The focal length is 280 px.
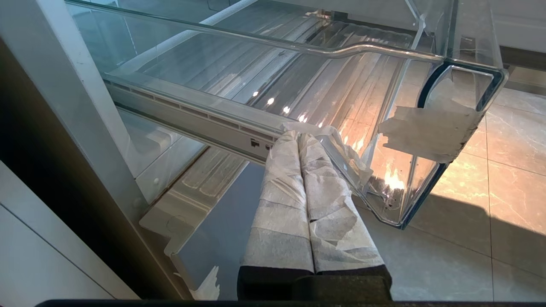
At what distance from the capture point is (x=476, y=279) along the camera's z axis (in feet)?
3.07

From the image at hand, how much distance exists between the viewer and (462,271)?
0.95m
